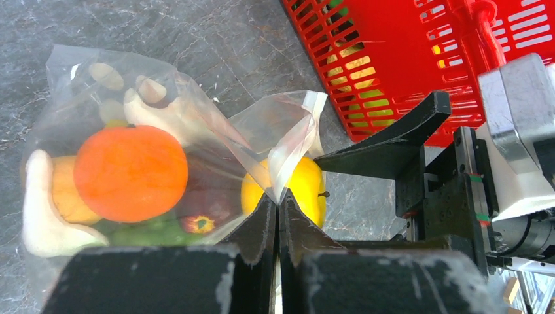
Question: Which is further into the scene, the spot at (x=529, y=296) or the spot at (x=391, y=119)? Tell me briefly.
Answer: the spot at (x=529, y=296)

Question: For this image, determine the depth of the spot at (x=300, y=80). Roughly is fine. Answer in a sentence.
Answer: The camera is 42 centimetres from the spot at (x=300, y=80).

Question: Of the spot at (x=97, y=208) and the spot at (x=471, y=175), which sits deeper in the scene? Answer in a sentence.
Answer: It would be the spot at (x=97, y=208).

